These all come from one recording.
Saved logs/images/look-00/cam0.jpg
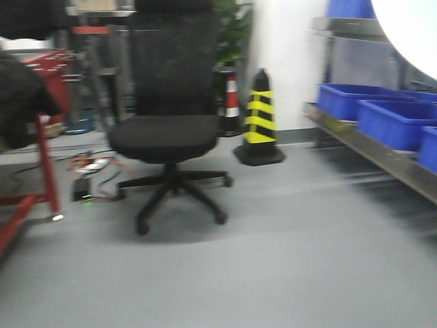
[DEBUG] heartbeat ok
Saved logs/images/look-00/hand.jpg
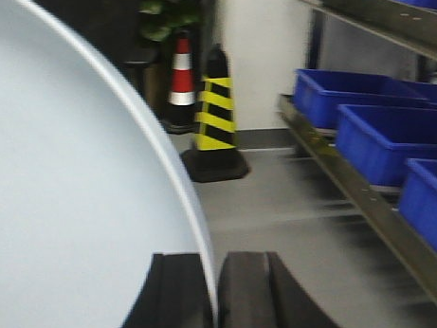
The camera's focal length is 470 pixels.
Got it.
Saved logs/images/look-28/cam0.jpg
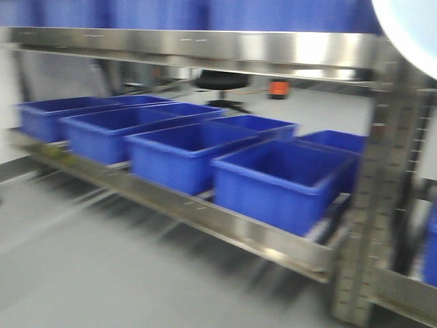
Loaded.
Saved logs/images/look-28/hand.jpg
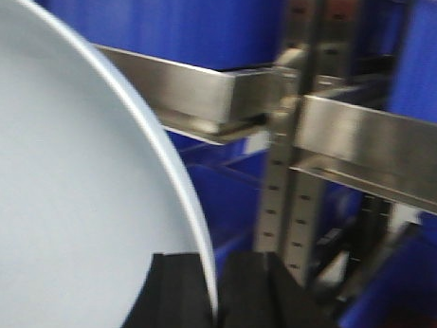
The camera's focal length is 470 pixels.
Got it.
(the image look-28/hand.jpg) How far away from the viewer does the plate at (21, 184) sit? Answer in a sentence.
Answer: It's roughly 15 cm from the lens.
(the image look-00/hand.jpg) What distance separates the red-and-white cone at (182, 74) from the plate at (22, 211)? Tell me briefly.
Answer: About 245 cm apart.
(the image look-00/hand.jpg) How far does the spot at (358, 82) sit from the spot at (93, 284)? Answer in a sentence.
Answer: The distance is about 216 cm.
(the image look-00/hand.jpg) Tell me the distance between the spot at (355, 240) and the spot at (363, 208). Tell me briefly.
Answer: 36 cm
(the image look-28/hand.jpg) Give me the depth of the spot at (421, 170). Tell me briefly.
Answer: Depth: 53 cm.
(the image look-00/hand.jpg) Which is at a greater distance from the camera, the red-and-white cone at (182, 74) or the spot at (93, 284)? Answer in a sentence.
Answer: It would be the red-and-white cone at (182, 74).
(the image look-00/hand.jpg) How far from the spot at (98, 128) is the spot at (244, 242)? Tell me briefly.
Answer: 169 cm
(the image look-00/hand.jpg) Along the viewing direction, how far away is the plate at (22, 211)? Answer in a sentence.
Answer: The camera is 16 cm from the plate at (22, 211).
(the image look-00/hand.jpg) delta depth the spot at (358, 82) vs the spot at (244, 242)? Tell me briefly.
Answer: Around 36 cm, I think.
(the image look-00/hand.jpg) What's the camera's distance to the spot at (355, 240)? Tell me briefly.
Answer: Depth: 184 cm.
